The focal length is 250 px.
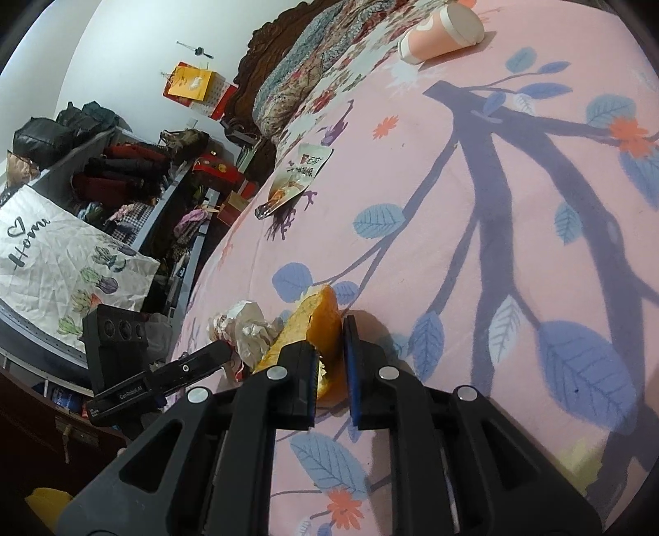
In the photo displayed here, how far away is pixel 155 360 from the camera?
84.5 cm

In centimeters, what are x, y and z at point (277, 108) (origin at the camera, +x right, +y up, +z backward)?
(-28.0, 85.0, -116.9)

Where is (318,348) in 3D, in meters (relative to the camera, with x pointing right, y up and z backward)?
(-0.005, -0.036, -0.108)

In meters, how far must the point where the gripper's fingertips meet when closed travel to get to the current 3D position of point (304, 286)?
0.077

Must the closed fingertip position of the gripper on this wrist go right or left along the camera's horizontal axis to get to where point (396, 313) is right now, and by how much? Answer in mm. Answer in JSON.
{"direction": "right", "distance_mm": 33}

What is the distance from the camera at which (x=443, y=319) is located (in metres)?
0.101

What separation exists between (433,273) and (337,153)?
0.684ft

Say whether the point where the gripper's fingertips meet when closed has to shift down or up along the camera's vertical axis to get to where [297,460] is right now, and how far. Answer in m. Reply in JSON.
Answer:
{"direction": "down", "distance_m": 0.089}

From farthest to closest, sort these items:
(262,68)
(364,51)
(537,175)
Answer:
(262,68)
(364,51)
(537,175)

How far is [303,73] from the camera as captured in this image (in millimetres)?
1118

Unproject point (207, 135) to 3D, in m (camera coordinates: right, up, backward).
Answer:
(-1.108, 1.189, -1.911)

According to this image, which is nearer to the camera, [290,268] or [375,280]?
[375,280]

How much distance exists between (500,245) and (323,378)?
0.101 m

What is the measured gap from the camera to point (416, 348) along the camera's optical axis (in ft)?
0.346

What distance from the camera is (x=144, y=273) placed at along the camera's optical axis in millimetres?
972

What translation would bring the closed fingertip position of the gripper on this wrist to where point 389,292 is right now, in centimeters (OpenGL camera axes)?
(3.1, 2.2, -0.2)

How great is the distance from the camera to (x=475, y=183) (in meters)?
0.110

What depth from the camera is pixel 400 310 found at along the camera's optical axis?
121 millimetres

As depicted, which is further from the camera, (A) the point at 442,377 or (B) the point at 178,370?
(B) the point at 178,370

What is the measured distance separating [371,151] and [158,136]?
264.5cm

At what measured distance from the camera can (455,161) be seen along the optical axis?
0.127 metres

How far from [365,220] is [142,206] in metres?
1.824

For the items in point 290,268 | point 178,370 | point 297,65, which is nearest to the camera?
point 178,370

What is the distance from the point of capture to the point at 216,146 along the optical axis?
2.067 meters

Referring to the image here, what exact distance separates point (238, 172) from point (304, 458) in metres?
2.241

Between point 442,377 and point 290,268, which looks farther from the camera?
point 290,268

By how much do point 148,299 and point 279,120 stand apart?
3.852 feet
